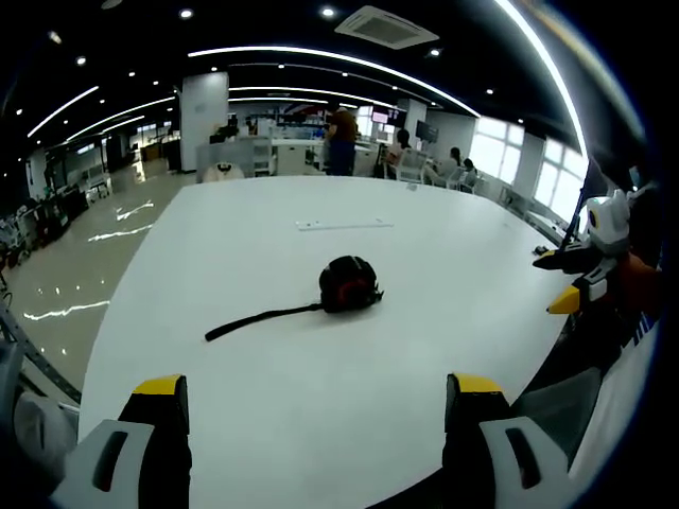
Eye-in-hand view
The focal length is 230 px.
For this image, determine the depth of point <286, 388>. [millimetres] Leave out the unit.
245
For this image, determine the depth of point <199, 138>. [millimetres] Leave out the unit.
4052
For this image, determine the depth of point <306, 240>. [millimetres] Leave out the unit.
536
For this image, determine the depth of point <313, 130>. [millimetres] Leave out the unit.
4854
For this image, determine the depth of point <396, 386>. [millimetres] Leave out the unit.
255
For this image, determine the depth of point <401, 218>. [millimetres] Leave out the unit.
724
